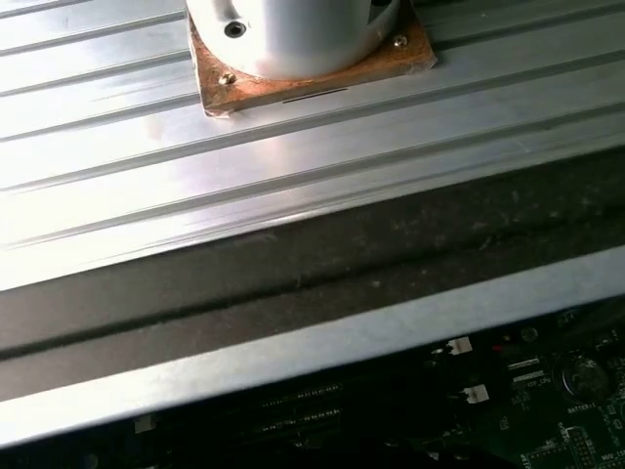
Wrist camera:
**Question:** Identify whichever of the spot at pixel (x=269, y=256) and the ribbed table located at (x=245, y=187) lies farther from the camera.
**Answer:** The ribbed table located at (x=245, y=187) is further away.

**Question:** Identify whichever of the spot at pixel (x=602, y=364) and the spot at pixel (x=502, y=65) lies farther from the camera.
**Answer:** The spot at pixel (x=502, y=65) is further away.

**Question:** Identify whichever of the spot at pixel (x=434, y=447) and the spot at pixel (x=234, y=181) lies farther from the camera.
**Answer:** The spot at pixel (x=234, y=181) is further away.

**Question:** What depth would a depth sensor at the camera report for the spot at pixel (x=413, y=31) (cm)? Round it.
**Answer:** Close to 26 centimetres.

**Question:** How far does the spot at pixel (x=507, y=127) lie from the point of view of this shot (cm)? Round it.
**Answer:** That's 25 centimetres.

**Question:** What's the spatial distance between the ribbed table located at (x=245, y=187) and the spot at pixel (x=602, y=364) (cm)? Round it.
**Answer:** About 21 centimetres apart.

